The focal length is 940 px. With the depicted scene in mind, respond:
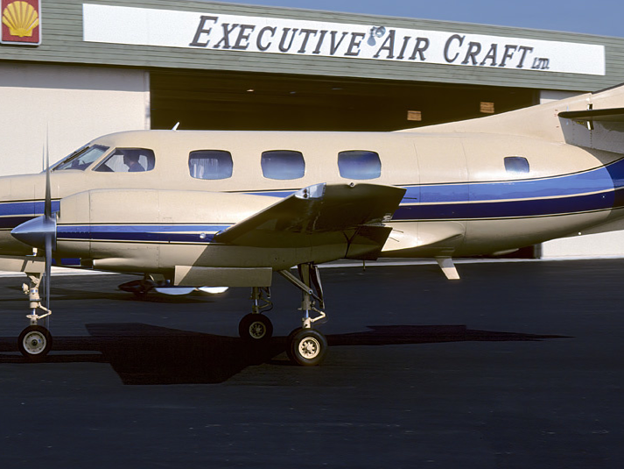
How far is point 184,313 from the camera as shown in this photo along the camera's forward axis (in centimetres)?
1872

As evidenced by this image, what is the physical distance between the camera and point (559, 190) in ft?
47.0

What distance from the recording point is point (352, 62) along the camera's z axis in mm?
32828

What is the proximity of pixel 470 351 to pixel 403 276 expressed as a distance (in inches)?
618

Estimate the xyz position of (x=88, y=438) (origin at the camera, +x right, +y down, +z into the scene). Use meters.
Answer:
(-1.92, 1.75, 8.27)

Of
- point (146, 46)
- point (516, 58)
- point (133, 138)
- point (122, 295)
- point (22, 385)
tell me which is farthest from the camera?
point (516, 58)

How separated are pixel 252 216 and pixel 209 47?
1995cm

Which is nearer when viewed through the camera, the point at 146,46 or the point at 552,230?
the point at 552,230

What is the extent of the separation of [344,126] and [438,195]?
1355 inches

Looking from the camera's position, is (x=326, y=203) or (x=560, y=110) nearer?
(x=326, y=203)

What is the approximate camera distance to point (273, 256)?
40.1 feet

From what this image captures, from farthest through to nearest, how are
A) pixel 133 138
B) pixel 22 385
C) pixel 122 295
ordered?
pixel 122 295 > pixel 133 138 > pixel 22 385

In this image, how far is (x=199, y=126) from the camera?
164ft

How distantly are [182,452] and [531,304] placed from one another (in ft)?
43.9

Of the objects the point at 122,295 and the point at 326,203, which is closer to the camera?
the point at 326,203

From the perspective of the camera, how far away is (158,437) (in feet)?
27.4

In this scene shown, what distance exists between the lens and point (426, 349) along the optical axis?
13823 mm

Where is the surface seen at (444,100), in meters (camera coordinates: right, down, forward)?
(5.76, -5.84, 40.72)

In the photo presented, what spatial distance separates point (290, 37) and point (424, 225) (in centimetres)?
1914

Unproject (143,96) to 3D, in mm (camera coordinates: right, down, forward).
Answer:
(-5395, -4392, 30034)

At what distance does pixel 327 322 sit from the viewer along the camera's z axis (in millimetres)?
17184

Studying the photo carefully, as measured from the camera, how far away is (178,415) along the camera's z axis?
9286 mm

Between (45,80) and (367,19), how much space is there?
11.3 metres
